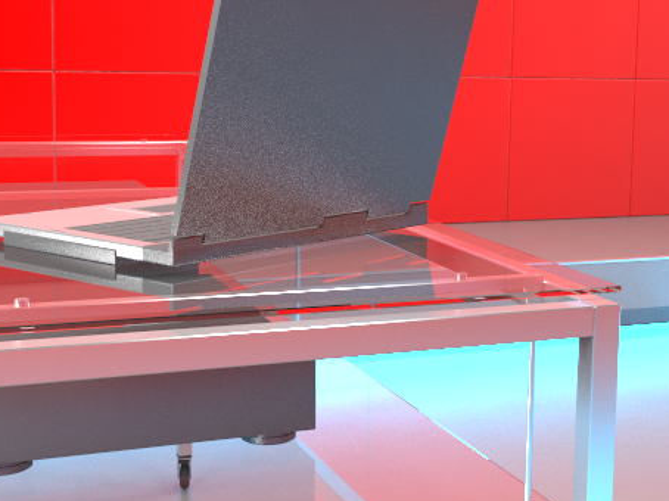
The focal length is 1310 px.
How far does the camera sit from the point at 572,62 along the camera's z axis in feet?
14.8

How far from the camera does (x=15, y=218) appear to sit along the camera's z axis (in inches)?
48.8

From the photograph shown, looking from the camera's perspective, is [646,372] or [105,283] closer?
[105,283]

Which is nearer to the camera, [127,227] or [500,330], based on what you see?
[500,330]

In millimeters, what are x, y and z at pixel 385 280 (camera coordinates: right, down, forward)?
(41, 24, 1058)

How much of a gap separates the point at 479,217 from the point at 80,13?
1469mm

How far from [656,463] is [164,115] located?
6.57ft

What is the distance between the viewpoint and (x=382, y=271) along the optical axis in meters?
1.10

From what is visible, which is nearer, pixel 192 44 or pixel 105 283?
pixel 105 283

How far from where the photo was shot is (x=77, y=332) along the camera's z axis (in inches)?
55.0

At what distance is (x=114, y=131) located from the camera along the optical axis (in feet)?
13.2

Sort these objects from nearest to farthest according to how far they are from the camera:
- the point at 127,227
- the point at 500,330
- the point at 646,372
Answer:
the point at 500,330 → the point at 127,227 → the point at 646,372

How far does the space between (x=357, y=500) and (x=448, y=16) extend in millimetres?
453

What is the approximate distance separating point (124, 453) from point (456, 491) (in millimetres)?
332

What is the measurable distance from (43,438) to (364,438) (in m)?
0.31

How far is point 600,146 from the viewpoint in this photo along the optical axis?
4.59 metres

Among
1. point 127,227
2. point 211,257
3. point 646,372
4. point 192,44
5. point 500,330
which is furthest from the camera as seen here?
point 192,44

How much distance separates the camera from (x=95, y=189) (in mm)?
1631

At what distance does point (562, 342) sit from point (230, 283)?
9.44ft

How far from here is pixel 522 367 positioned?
3.52 m

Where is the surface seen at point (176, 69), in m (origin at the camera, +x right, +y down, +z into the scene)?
(-0.48, -0.55, 4.07)

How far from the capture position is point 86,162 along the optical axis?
1.94m

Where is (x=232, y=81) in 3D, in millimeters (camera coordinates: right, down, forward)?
(-80, -134, 1048)
